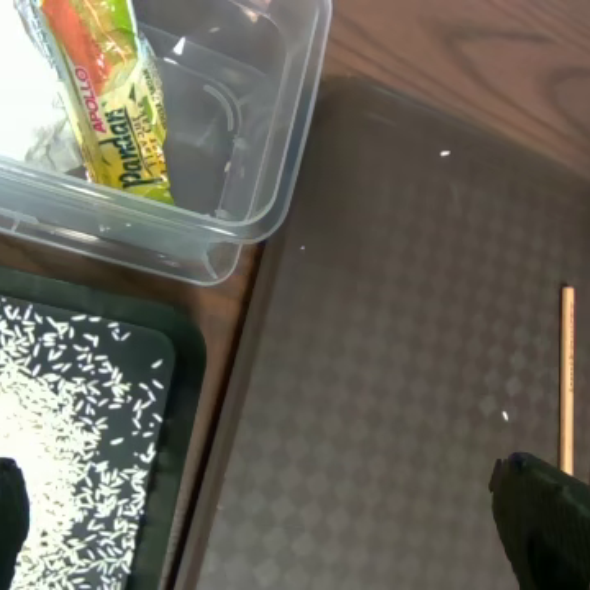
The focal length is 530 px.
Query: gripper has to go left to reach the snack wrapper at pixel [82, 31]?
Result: yes
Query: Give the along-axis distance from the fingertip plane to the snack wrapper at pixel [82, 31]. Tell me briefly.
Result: Something like 21.5 cm.
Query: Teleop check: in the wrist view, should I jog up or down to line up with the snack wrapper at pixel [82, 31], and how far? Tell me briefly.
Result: Approximately 7.4 cm up.
